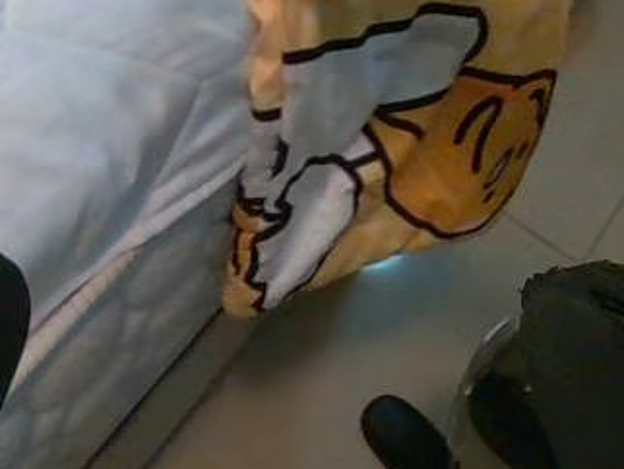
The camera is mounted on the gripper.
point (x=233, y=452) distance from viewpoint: 835 millimeters
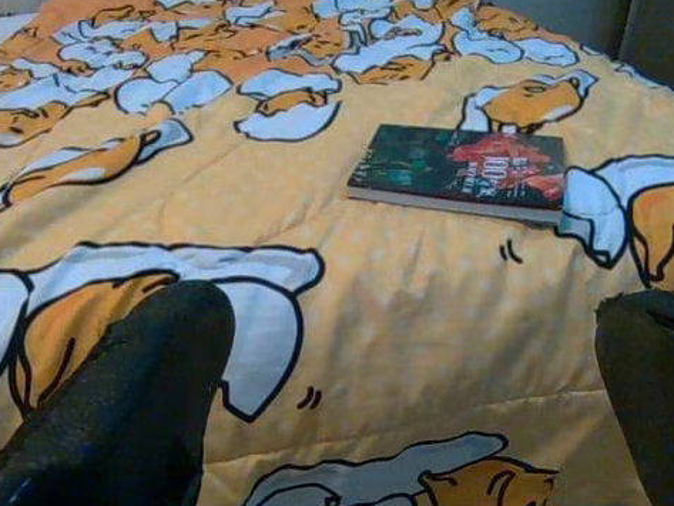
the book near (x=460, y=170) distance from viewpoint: 574 millimeters
